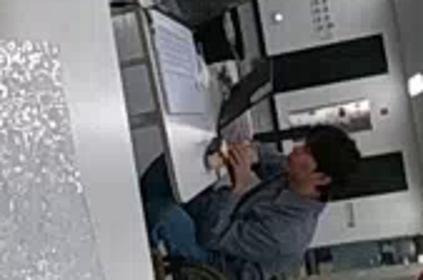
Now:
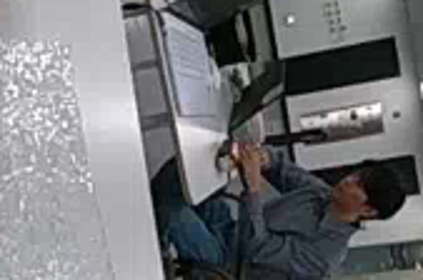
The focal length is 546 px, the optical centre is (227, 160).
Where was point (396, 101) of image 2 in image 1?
[384, 98]
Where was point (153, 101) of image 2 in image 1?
[142, 99]
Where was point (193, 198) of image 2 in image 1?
[183, 196]
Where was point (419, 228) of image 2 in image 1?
[407, 224]
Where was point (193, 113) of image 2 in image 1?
[182, 111]
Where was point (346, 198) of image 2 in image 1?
moved
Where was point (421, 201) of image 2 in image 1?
[409, 197]
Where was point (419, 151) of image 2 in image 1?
[406, 148]
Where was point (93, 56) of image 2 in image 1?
[82, 55]
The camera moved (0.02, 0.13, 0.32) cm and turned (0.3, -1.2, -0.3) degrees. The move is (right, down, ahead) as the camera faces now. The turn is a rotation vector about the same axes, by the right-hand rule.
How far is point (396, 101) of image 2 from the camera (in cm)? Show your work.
Same point in image 1: (384, 98)
Lens distortion: small
Corrected for the turn = (384, 98) rotated by (-0.3, 1.2, 0.3) degrees = (397, 101)
Disparity in x = 397 - 396 = 1 px, too small to triangulate
Estimated depth: about 753.5 cm
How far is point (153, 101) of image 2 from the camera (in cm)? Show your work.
Same point in image 1: (142, 99)
Lens distortion: small
Corrected for the turn = (142, 99) rotated by (-0.3, 1.2, 0.3) degrees = (154, 102)
Disparity in x = 154 - 153 = 1 px, too small to triangulate
Estimated depth: about 278.4 cm
